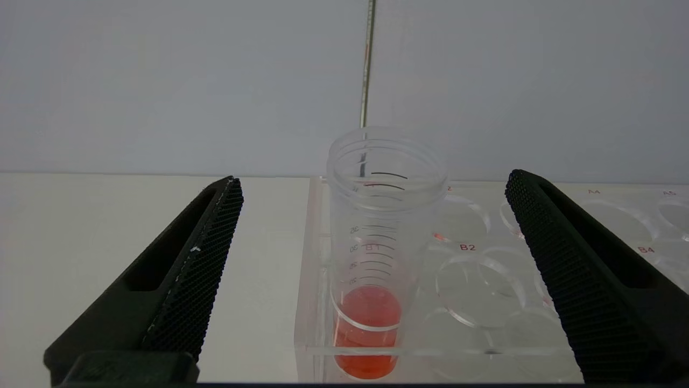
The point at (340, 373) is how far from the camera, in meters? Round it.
0.15
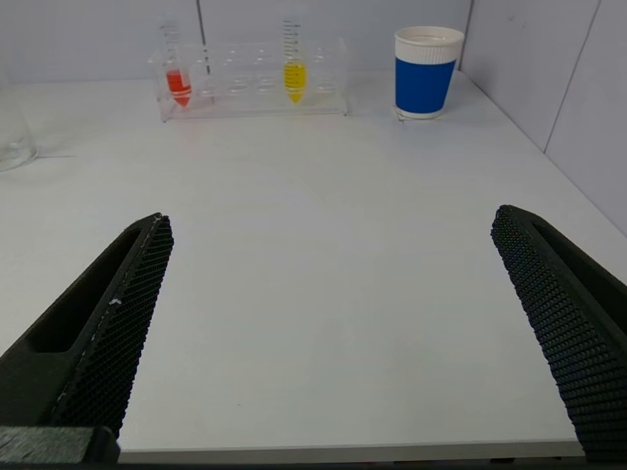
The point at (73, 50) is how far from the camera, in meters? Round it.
0.64
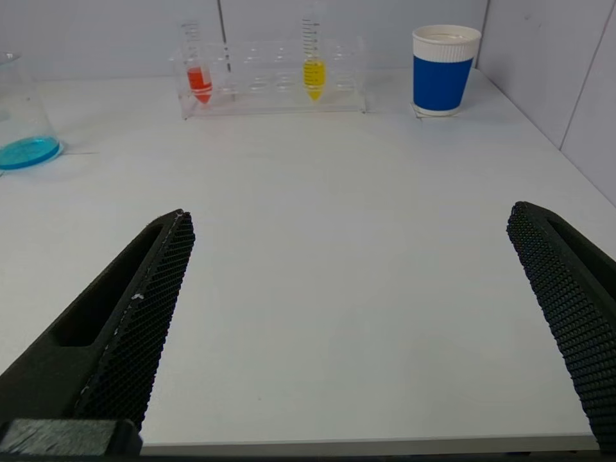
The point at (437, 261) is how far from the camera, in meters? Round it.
0.30
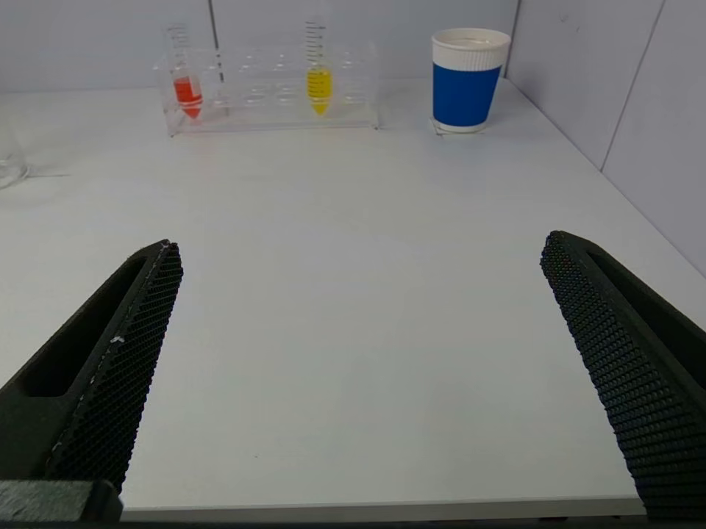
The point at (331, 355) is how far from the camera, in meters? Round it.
0.27
